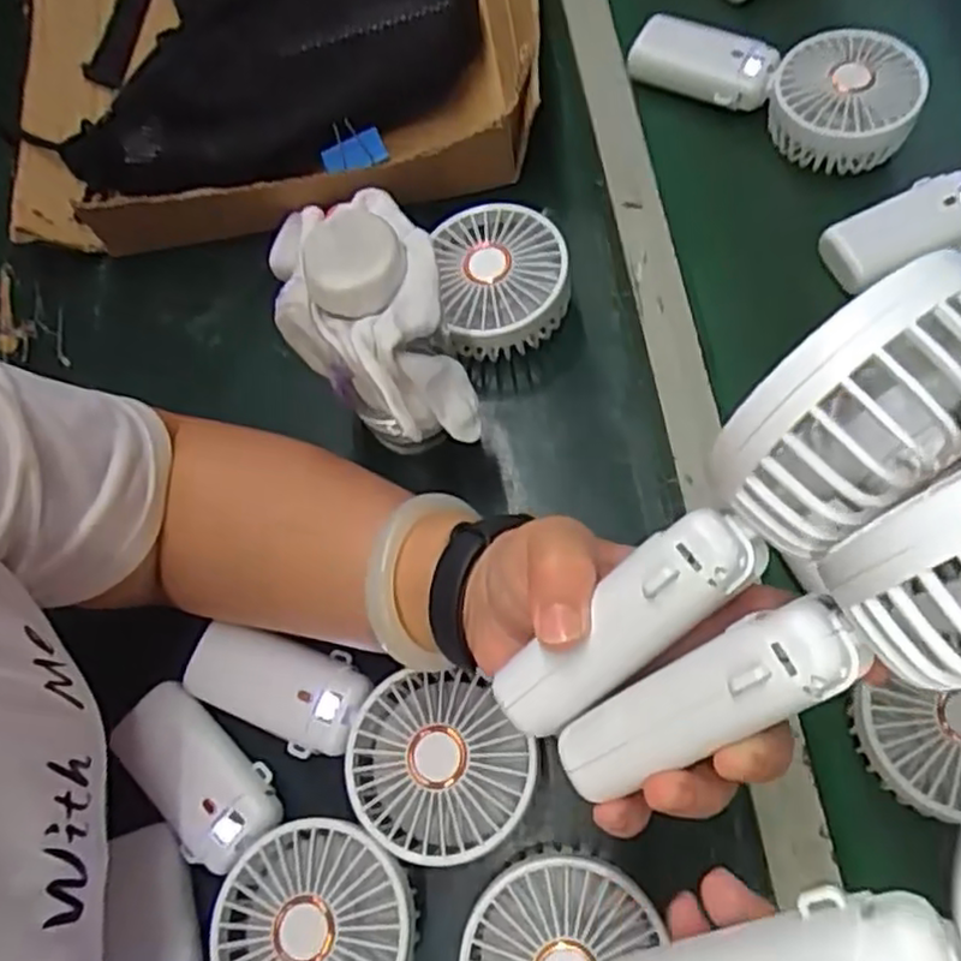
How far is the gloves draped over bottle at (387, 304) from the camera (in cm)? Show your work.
Edges: (332, 208), (405, 451)
True span ≈ 11.6 cm
Span in the image = sqrt((405 - 332)^2 + (451 - 208)^2) = 254 px
Focal length ≈ 810 px
Depth = focal length * true span / span in the image = 810 * 11.6 / 254 = 37.0 cm
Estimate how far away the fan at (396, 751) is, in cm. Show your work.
Edges: (210, 624), (494, 851)
True span ≈ 17.4 cm
Span in the image = sqrt((494 - 210)^2 + (851 - 624)^2) = 364 px
Depth = focal length * true span / span in the image = 810 * 17.4 / 364 = 38.7 cm
